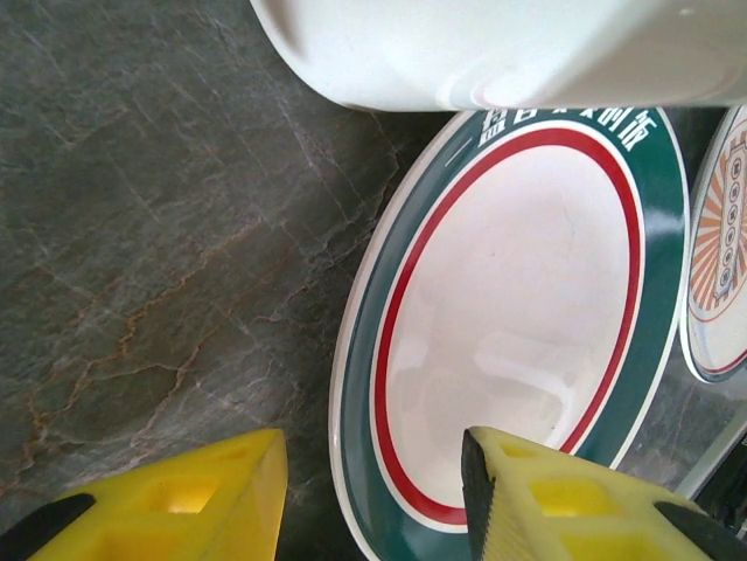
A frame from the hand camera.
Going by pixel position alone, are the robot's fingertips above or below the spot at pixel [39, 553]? above
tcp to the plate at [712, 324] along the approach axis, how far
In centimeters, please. about 16.5 centimeters
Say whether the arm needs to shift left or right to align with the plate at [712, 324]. right
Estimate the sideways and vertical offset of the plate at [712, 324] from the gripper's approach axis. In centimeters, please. right 20.0 centimeters, down 6.8 centimeters
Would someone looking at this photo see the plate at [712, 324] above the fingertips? yes
